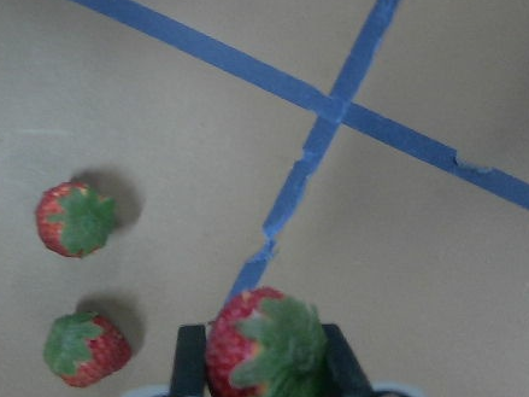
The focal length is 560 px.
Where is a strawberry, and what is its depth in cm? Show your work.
Pixel: (265, 350)
Edges: (206, 356), (324, 361)
Apparent span = sqrt((324 - 206)^2 + (361 - 356)^2) = 118 px
Physical span ≈ 3.0 cm
Distance = focal length * physical span / apparent span = 560 * 3.0 / 118 = 14.2 cm
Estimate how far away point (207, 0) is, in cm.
22.3
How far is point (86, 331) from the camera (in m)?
0.236
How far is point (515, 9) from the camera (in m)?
0.216
